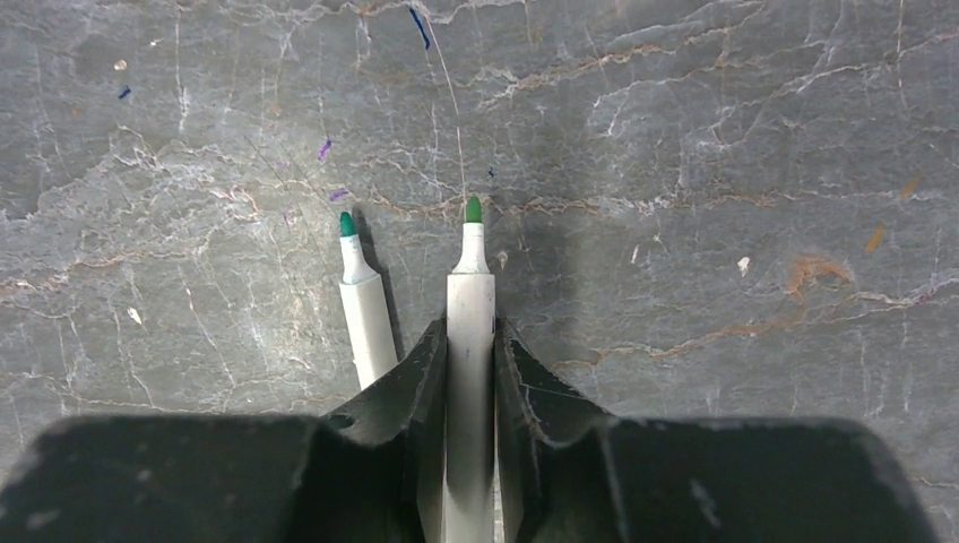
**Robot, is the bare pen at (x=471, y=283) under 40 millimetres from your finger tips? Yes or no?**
yes

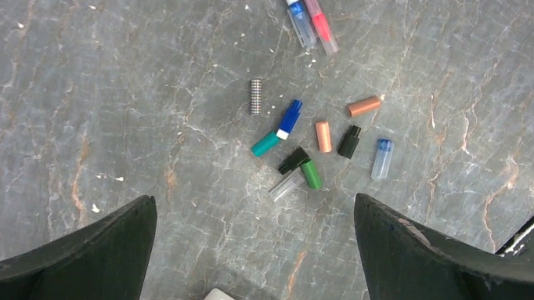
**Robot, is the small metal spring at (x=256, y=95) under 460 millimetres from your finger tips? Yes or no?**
yes

